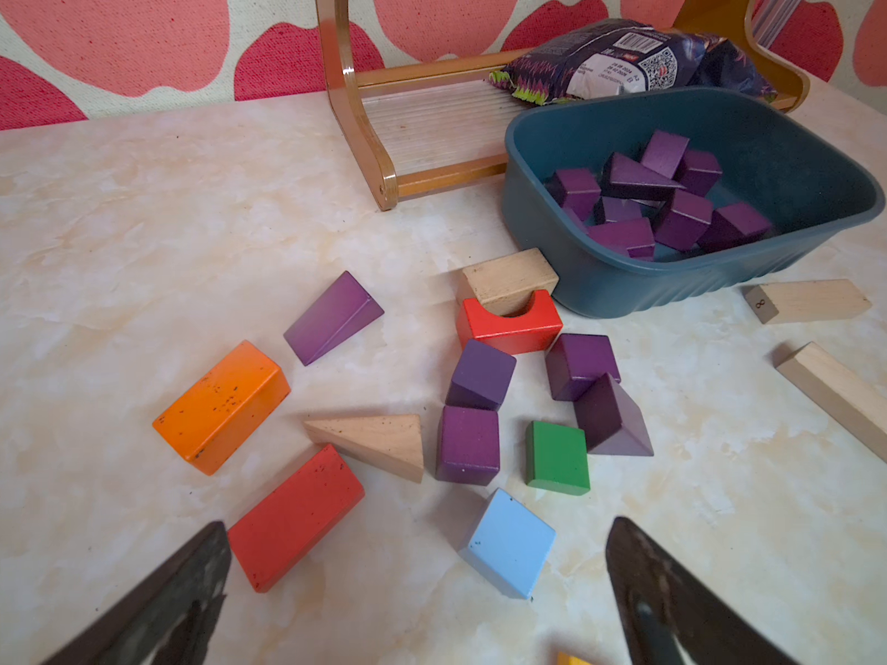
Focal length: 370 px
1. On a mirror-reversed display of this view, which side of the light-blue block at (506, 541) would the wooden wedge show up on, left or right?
right
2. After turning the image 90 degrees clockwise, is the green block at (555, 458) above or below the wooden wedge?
below
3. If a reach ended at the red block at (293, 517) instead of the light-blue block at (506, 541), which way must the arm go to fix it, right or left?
right
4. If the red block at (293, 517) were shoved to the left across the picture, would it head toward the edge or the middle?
the edge
